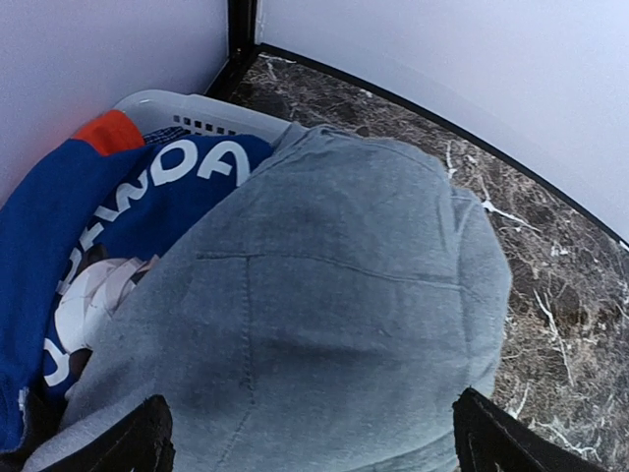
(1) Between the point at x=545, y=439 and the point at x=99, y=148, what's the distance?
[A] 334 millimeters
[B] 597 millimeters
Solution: [B] 597 millimeters
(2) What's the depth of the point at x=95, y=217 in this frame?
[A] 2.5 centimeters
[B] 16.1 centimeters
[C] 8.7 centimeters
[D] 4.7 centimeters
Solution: [B] 16.1 centimeters
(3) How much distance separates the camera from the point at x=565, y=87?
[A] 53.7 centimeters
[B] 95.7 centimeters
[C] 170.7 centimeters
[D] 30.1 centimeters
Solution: [D] 30.1 centimeters
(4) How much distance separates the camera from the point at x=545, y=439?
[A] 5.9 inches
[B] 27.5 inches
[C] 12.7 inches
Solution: [C] 12.7 inches
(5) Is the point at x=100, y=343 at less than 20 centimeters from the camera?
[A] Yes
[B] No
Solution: [A] Yes
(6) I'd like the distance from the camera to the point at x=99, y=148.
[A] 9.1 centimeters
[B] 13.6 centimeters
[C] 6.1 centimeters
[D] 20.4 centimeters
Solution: [D] 20.4 centimeters
